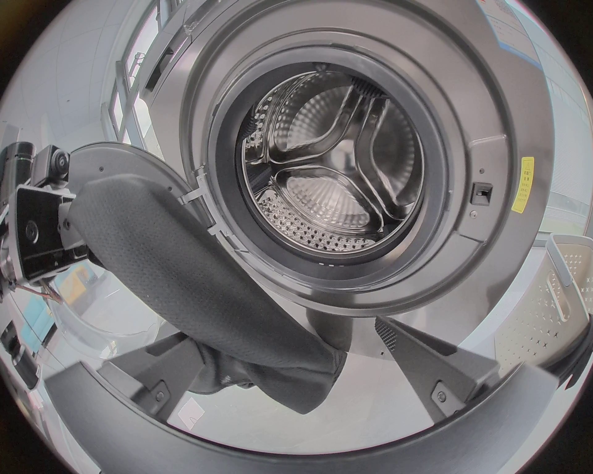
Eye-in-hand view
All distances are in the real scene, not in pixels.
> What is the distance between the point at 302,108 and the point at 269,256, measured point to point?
16.2 inches
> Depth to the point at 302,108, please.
14.8 inches
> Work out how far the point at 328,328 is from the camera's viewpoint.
13.3 inches
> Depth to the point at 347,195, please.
17.6 inches
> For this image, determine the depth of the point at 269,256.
11.5 inches
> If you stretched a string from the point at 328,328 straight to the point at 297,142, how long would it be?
19.7 inches
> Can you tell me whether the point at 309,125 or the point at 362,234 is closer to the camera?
the point at 309,125
